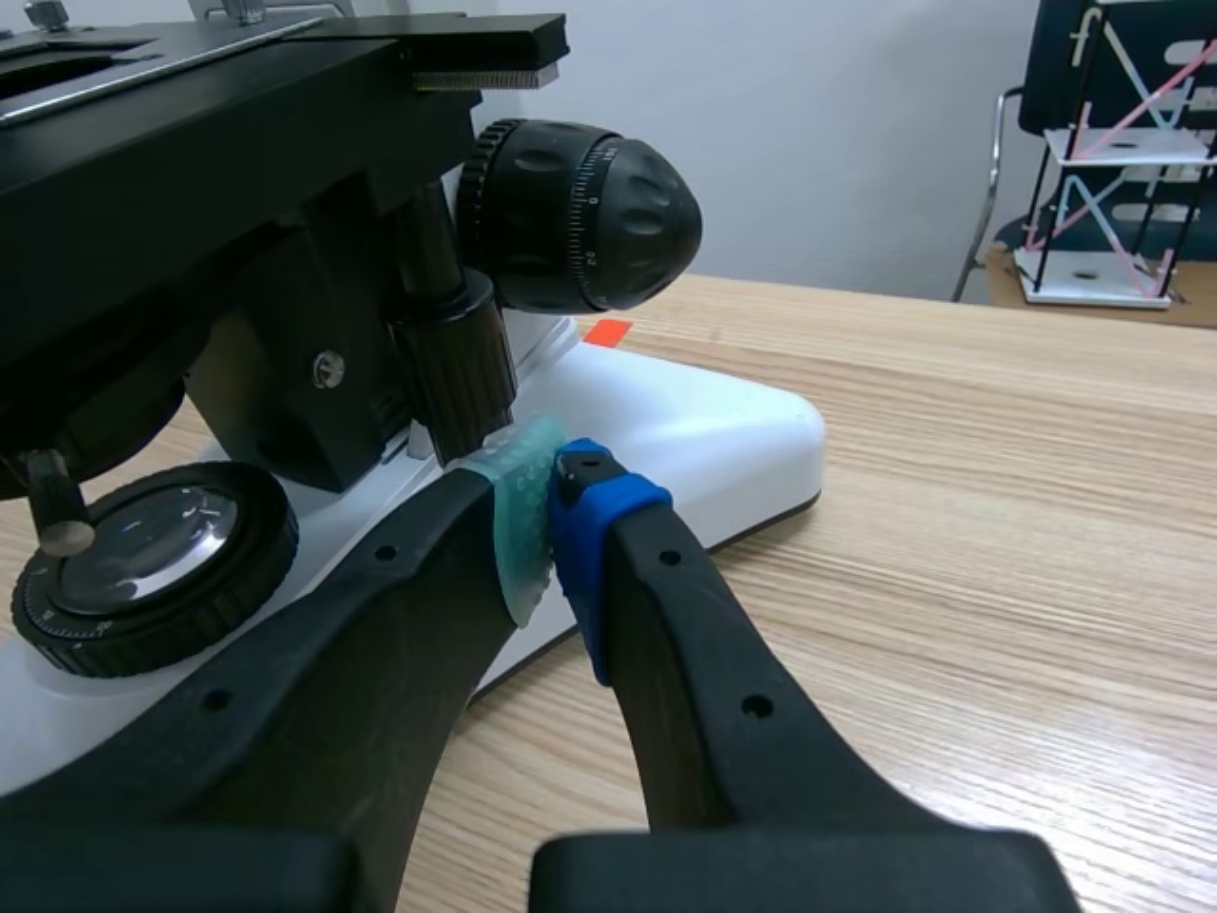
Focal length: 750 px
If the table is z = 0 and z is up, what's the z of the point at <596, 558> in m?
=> 0.132 m
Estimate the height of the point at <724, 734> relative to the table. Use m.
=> 0.148 m
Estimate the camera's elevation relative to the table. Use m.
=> 0.208 m
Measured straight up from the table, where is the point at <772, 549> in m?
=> 0.000 m
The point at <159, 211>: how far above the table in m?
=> 0.177 m
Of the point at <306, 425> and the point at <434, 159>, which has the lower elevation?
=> the point at <306, 425>
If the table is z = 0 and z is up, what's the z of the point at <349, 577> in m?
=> 0.147 m
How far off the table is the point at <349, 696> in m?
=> 0.143 m
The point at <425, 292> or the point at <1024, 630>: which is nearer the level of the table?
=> the point at <1024, 630>
